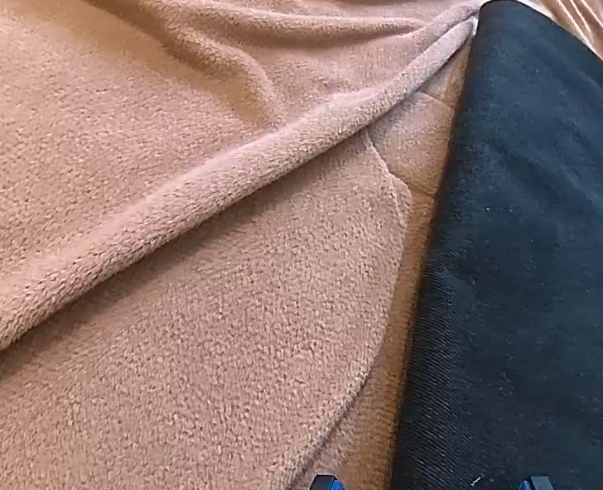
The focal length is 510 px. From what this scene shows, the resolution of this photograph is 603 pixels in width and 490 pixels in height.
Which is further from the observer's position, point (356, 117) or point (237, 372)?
point (356, 117)

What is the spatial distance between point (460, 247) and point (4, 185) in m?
0.126

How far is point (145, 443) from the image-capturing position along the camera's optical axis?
3.88 inches

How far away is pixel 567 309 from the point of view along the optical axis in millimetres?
146

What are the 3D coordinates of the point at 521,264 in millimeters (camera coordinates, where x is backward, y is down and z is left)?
(-148, 5, -68)

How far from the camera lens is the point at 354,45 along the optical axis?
0.610 feet

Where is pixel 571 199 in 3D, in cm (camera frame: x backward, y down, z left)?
(-17.4, -2.1, -10.1)

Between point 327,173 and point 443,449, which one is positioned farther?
point 327,173

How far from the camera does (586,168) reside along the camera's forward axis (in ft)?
0.625

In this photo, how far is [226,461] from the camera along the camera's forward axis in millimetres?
103

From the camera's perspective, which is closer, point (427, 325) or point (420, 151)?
point (427, 325)

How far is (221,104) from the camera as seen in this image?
149mm

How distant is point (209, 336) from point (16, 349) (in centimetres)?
4.6

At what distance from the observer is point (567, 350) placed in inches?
5.45

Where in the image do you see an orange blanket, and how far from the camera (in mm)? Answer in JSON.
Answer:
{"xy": [91, 155], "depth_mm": 124}

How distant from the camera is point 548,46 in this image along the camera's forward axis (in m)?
0.232

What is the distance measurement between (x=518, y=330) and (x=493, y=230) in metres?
0.033

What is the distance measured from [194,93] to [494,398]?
0.122m
